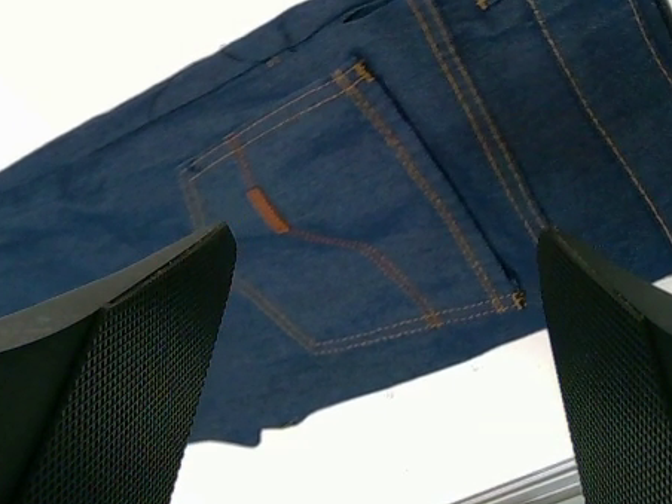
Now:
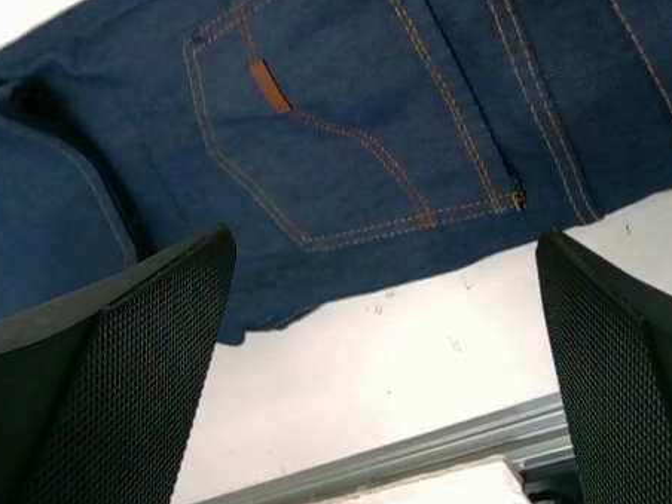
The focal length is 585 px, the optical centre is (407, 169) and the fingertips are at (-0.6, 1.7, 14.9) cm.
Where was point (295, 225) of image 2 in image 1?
[301, 331]
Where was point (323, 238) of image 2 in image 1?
[331, 342]
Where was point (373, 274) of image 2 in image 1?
[384, 373]
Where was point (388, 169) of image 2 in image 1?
[390, 277]
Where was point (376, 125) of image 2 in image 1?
[375, 238]
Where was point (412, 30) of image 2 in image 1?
[404, 156]
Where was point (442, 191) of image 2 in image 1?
[444, 294]
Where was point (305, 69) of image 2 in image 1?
[302, 194]
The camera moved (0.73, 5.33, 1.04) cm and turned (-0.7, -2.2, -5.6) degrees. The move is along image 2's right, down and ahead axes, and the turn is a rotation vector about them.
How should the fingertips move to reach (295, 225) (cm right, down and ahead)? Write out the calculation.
Match in image 1: (301, 331)
Lens distortion: small
With the camera's turn undone = (301, 331) rotated by (0.7, 2.2, 5.6) degrees = (310, 312)
Disparity in y = 312 - 225 = 87 px
Pixels from centre = 312 - 169 = 143 px
Depth = (focal length · move down - pixels from centre · move ahead) / disparity = (585 · 5.33 - 143 · 1.04) / 87 = (3118.05 - 148.72) / 87 = 2969.33 / 87 = 34.1 cm
Right of the camera = (x - centre x) · depth / focal length = (295 - 407) · 34.1 / 585 = -6.5 cm
Down from the camera = (y - centre y) · depth / focal length = (225 - 169) · 34.1 / 585 = 3.3 cm
From the fingertips = (right, down, depth) - fingertips = (-6.5, 3.3, 34.1) - (-0.6, 1.7, 14.9) = (-5.9, 1.6, 19.2) cm
Between the fingers? no
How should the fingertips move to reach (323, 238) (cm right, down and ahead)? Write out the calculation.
Match in image 1: (331, 342)
Lens distortion: small
With the camera's turn undone = (331, 342) rotated by (0.7, 2.2, 5.6) degrees = (338, 326)
Disparity in y = 326 - 238 = 88 px
Pixels from centre = 326 - 169 = 157 px
Depth = (focal length · move down - pixels from centre · move ahead) / disparity = (585 · 5.33 - 157 · 1.04) / 88 = (3118.05 - 163.28) / 88 = 2954.77 / 88 = 33.6 cm
Right of the camera = (x - centre x) · depth / focal length = (323 - 407) · 33.6 / 585 = -4.8 cm
Down from the camera = (y - centre y) · depth / focal length = (238 - 169) · 33.6 / 585 = 4.0 cm
From the fingertips = (right, down, depth) - fingertips = (-4.8, 4.0, 33.6) - (-0.6, 1.7, 14.9) = (-4.2, 2.3, 18.7) cm
Between the fingers? no
